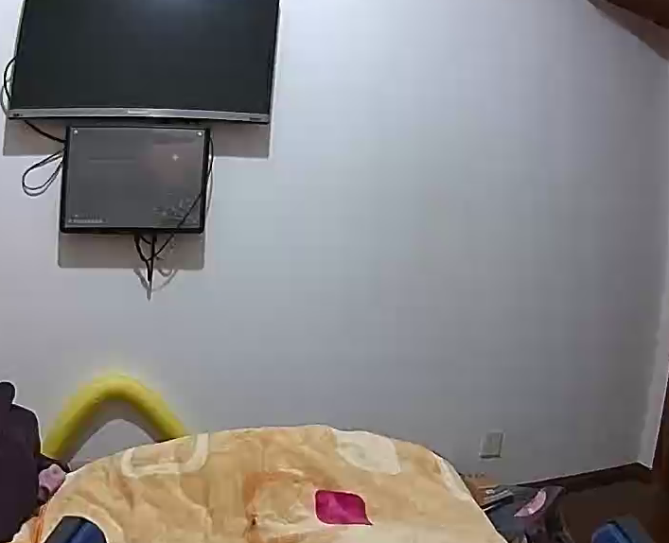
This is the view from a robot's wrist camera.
depth of the spot at pixel (238, 393):
168 centimeters
3D dist the spot at pixel (455, 306) to the spot at pixel (613, 181):
87 centimeters
distance between the spot at pixel (192, 388) and the spot at pixel (238, 393):
14 centimeters
more remote of the spot at pixel (192, 388) and the spot at pixel (455, 306):
The spot at pixel (455, 306)
